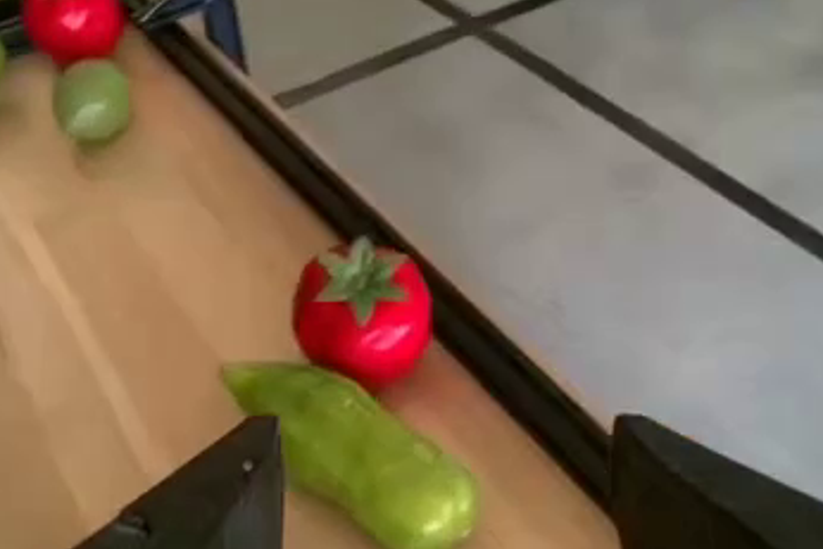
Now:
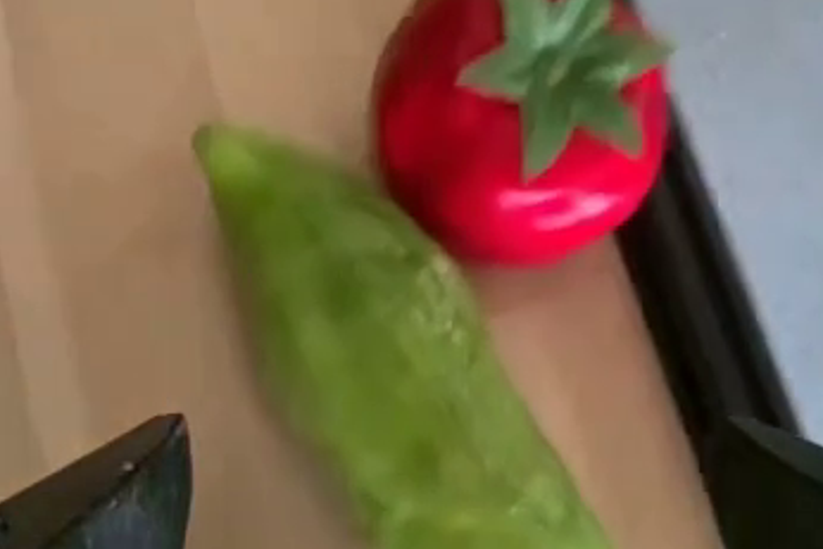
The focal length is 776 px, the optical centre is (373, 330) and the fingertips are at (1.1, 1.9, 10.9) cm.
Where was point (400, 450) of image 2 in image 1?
[347, 456]
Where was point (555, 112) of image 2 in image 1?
[364, 298]
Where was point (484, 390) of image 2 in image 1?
[376, 420]
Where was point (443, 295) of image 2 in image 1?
[345, 390]
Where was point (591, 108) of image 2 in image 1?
[380, 290]
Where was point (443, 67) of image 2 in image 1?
[309, 301]
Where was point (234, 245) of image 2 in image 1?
[249, 411]
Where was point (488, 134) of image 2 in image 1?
[338, 318]
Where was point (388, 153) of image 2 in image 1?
[306, 347]
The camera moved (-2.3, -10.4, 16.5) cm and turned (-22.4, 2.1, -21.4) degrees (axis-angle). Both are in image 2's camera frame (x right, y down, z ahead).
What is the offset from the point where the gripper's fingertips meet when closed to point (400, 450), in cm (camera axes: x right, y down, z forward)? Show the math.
Same point in image 1: (347, 456)
Lens distortion: small
Corrected for the turn = (347, 456) rotated by (22.4, -2.1, 21.4) degrees = (331, 131)
Disparity in y = 131 − 450 = -319 px
Pixels from centre = 131 − 330 = -199 px
Depth = (focal length × move down − pixels from centre × move ahead) / disparity = (776 × (-10.4) − (-199) × 16.5) / (-319) = (-8070.4 − (-3283.5)) / (-319) = -4786.9 / (-319) = 15.0 cm
Right of the camera = (x − centre x) × depth / focal length = (400 − 373) × 15.0 / 776 = 0.5 cm
Down from the camera = (y − centre y) × depth / focal length = (450 − 330) × 15.0 / 776 = 2.3 cm
Offset = (right, down, depth) − fingertips = (0.5, 2.3, 15.0) − (1.1, 1.9, 10.9) = (-0.6, 0.4, 4.1) cm
Would closing now pinch that exact spot? no
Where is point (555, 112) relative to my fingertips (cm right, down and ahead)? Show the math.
Same point in image 1: (364, 298)
Lens distortion: small
Corrected for the turn = (364, 298) rotated by (22.4, -2.1, 21.4) degrees = (408, -27)
Disparity in x = 408 − 555 = -147 px
Pixels from centre = 408 − 373 = 35 px
Depth = (focal length × move right − pixels from centre × move ahead) / disparity = (776 × (-2.3) − 35 × 16.5) / (-147) = (-1784.8 − 577.5) / (-147) = -2362.3 / (-147) = 16.1 cm
Right of the camera = (x − centre x) × depth / focal length = (555 − 373) × 16.1 / 776 = 3.8 cm
Down from the camera = (y − centre y) × depth / focal length = (112 − 330) × 16.1 / 776 = -4.5 cm
Offset = (right, down, depth) − fingertips = (3.8, -4.5, 16.1) − (1.1, 1.9, 10.9) = (2.7, -6.4, 5.2) cm
Would closing now pinch that exact spot? no
